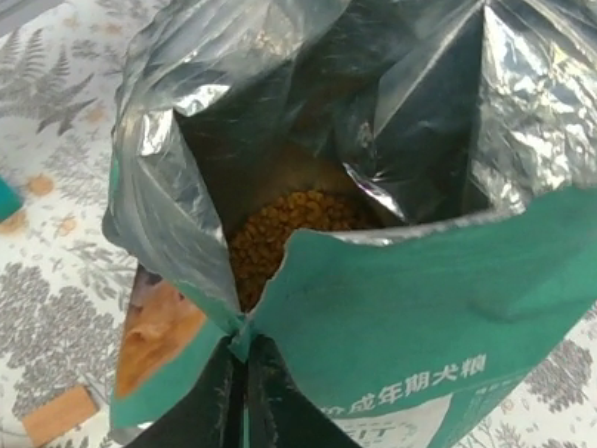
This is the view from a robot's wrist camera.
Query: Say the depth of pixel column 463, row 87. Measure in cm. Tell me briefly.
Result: It's 18.5 cm away.
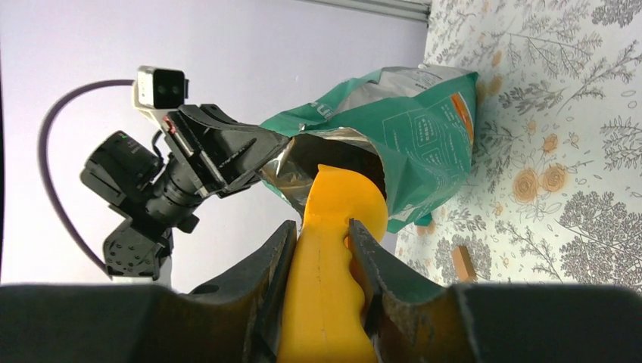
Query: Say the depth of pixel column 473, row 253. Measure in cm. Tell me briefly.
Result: It's 46.3 cm away.
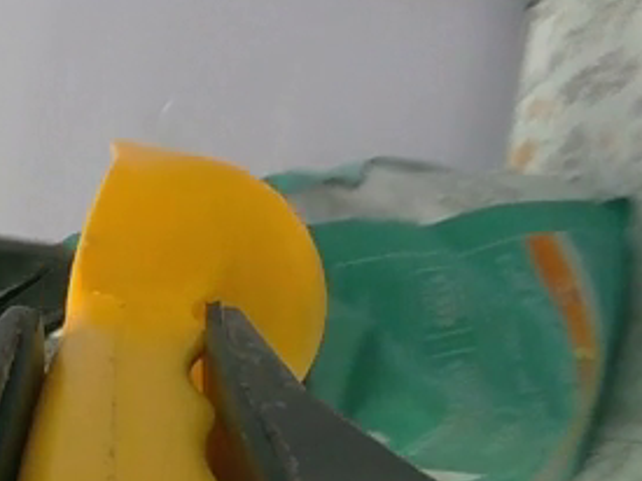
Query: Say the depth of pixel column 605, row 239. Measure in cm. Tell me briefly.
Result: It's 59.1 cm away.
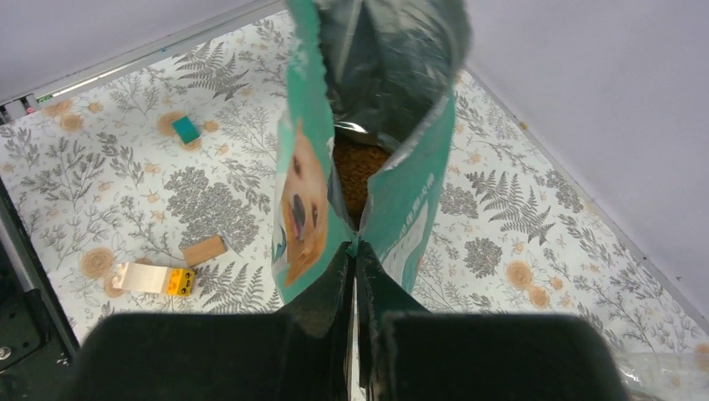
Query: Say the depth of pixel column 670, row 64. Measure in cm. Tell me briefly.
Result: It's 41.7 cm away.
